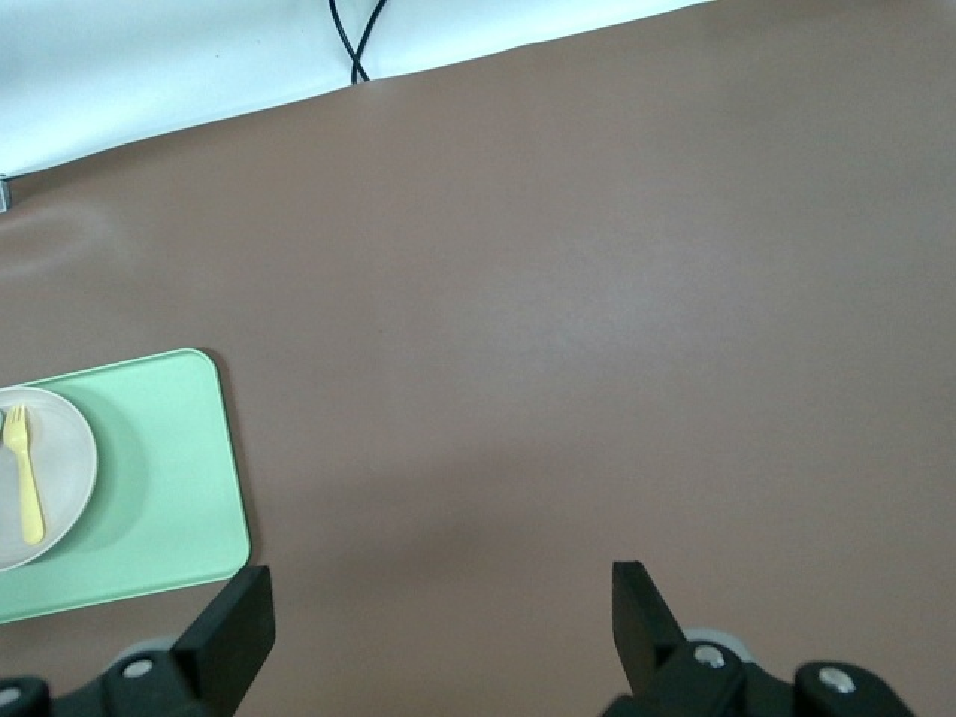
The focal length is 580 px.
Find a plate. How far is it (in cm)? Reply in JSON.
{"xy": [60, 463], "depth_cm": 66.7}
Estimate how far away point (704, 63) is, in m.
0.634
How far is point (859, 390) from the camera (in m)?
0.616
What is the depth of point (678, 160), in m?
0.634
